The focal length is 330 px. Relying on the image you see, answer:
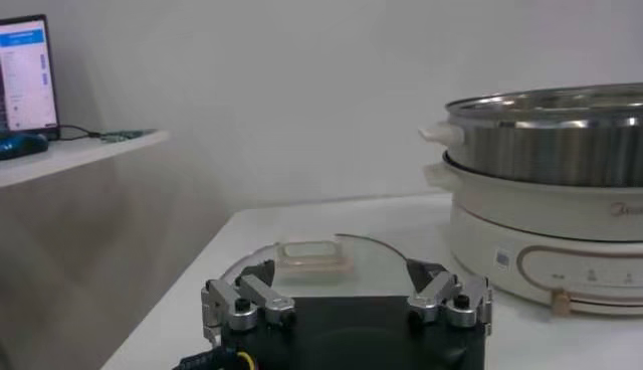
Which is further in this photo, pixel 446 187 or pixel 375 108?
pixel 375 108

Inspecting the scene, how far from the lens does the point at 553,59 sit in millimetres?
667

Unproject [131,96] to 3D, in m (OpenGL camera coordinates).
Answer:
(-0.454, 0.216, -0.767)

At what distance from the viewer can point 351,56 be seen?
0.70m

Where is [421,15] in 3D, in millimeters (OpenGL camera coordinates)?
(195, 348, -662)

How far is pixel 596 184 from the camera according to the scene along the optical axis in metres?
0.30

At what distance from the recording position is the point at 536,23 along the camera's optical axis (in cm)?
64.9

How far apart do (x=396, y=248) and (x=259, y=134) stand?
416 millimetres

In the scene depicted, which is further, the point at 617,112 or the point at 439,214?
the point at 439,214

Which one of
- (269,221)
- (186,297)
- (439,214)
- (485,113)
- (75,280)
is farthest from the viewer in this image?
(75,280)

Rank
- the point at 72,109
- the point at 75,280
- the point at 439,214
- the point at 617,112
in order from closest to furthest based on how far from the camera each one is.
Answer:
the point at 617,112 → the point at 439,214 → the point at 72,109 → the point at 75,280

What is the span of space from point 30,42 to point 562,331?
105.2cm

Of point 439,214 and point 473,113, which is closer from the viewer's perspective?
point 473,113

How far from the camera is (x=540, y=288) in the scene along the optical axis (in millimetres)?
351

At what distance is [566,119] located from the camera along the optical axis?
0.978 feet

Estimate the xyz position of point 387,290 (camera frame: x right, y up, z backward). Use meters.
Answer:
(0.082, -0.132, -0.429)

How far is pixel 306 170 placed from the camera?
78.1 cm

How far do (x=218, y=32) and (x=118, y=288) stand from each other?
737mm

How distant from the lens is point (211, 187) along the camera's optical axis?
814 mm

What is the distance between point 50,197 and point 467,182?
3.293 feet

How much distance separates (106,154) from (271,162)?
0.35 metres

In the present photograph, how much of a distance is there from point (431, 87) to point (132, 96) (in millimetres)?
682

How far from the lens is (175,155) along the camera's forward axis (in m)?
0.80
